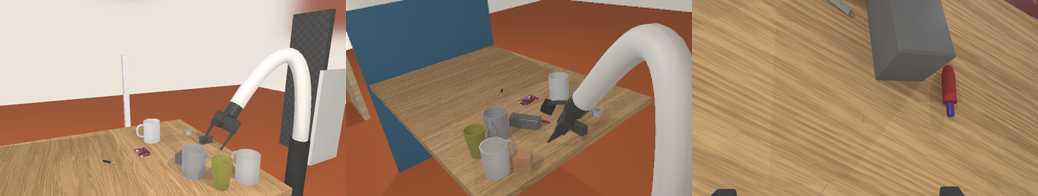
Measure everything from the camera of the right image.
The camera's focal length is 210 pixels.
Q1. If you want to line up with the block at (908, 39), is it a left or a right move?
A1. Relative to my fingers, the block at (908, 39) is on my right.

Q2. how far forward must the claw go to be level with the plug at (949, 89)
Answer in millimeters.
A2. The approach-axis offset between the TCP and the plug at (949, 89) is 79 mm.

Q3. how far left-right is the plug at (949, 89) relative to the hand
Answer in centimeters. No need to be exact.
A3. Measured left/right from the fingertips, the plug at (949, 89) sits 8 cm to the right.

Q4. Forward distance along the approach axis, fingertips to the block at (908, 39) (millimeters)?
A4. Ignoring sideways offset, the block at (908, 39) is ahead of the fingertips along the tool axis by 49 mm.

